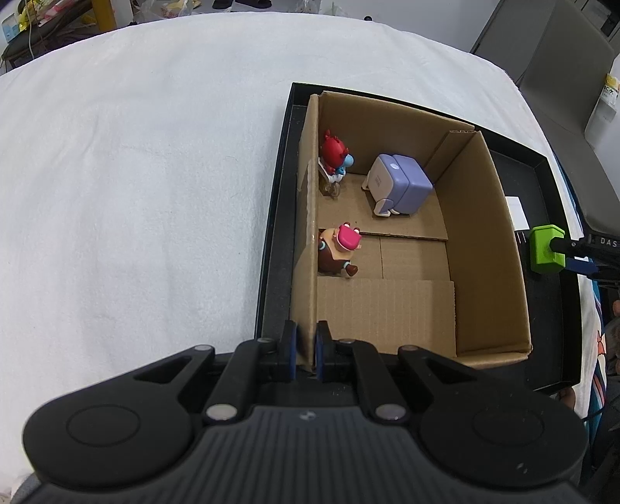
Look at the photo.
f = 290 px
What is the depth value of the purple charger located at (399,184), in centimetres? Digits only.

22.8

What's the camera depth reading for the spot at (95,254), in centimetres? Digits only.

23.2

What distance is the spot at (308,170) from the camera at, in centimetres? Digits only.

17.8

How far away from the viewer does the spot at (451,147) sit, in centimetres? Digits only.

22.9

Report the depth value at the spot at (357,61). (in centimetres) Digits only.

37.7

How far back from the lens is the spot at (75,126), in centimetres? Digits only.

28.5

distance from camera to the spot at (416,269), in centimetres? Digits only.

25.1

